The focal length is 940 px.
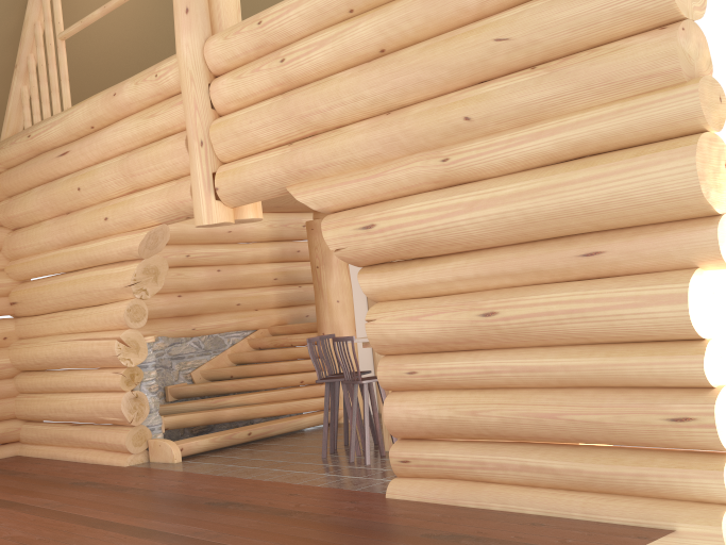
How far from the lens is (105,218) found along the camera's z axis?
1117 centimetres

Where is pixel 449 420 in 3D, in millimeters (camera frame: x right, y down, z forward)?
(672, 1158, 7332)

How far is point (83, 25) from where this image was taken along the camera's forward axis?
11.7 metres

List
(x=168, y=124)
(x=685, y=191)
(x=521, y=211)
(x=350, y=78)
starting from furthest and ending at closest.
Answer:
(x=168, y=124) > (x=350, y=78) > (x=521, y=211) > (x=685, y=191)

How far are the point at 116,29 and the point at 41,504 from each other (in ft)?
24.0

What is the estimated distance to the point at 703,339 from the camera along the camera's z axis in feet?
19.6

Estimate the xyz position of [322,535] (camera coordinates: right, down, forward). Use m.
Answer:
(-0.29, 1.89, 6.69)

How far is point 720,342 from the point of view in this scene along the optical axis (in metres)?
6.01

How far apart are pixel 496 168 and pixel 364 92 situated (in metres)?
1.52

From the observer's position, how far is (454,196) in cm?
724

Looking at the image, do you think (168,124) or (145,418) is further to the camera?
(145,418)

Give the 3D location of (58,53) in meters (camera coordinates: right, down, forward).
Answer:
(-3.93, -2.82, 12.22)

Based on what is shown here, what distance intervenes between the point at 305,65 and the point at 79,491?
492cm

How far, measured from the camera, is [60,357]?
1209 centimetres

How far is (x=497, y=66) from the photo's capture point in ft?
22.9

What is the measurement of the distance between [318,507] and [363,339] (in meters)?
2.88

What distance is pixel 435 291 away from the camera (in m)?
7.58

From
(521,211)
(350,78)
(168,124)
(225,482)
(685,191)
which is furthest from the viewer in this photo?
(168,124)

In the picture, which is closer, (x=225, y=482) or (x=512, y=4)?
(x=512, y=4)

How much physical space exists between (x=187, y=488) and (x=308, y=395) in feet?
13.5

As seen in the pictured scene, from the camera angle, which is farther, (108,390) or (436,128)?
(108,390)

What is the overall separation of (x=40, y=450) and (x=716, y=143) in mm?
10041

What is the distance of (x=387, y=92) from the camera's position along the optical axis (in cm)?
774
